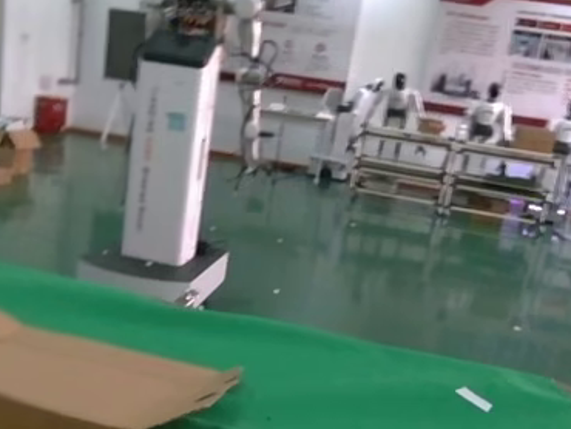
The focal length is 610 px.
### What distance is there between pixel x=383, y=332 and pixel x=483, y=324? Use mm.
664

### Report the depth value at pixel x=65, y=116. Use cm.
699.1

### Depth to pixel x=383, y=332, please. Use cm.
297.3

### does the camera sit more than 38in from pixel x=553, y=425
no

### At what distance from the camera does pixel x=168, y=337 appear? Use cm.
72.8

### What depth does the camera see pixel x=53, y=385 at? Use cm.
52.1

